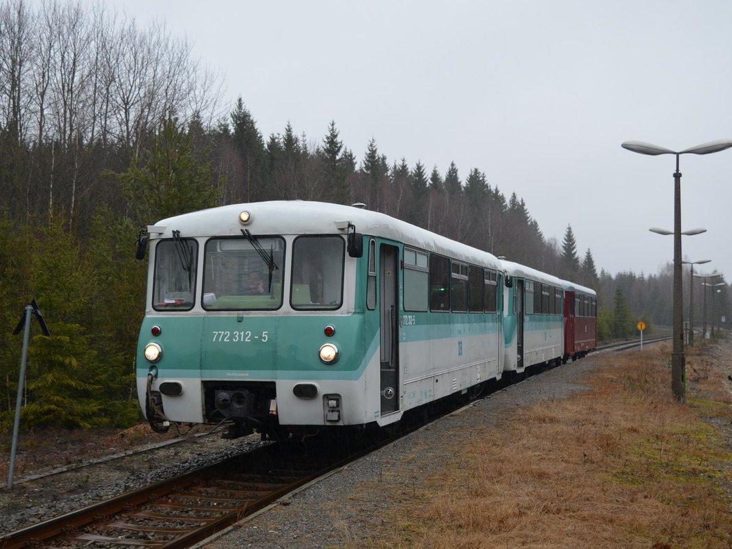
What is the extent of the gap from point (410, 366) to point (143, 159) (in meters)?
9.64

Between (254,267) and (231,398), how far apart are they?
1.57 metres

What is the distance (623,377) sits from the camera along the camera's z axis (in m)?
24.6

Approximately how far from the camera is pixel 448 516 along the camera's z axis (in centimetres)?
706

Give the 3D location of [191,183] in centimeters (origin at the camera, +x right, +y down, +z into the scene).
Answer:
(-362, -189, 1635)

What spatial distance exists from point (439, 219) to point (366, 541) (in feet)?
205

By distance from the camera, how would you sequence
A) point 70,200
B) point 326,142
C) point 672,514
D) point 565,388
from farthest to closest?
point 326,142
point 70,200
point 565,388
point 672,514

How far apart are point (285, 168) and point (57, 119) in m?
24.4

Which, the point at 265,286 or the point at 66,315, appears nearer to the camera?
the point at 265,286

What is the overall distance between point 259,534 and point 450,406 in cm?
1012

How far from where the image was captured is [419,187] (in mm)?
77567

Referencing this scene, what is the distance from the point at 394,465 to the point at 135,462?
3.34m

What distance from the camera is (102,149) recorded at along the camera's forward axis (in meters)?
36.7

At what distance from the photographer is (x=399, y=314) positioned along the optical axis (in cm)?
1059

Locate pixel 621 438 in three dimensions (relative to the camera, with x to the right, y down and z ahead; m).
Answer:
(3.81, 2.45, 11.81)

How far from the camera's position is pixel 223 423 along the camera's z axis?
9.23m

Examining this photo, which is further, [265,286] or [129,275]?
[129,275]

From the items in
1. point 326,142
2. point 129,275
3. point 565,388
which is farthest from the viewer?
point 326,142

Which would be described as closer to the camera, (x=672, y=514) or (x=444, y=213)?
(x=672, y=514)

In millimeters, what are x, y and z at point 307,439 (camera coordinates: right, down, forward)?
(-884, 2480, 11850)

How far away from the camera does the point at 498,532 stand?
6607 mm

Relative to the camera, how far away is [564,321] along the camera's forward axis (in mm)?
30390

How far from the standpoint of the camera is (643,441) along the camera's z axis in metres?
12.0
